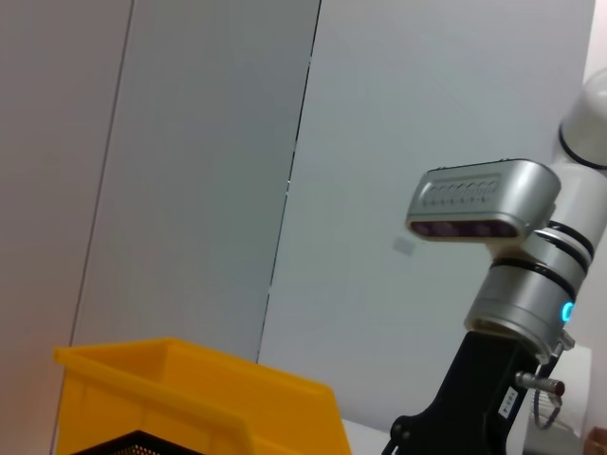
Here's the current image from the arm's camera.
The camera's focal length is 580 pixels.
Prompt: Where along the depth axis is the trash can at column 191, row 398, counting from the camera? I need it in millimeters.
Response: ~400 millimeters

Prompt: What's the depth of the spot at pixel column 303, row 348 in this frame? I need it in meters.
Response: ~0.89 meters

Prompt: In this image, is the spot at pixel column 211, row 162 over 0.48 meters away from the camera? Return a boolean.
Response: true

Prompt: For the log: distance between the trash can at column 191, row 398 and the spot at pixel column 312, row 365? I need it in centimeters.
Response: ~50 centimeters

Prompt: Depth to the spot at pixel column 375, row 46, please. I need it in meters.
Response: ~0.88 meters

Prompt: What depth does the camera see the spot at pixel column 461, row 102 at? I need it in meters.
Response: ~0.83 meters

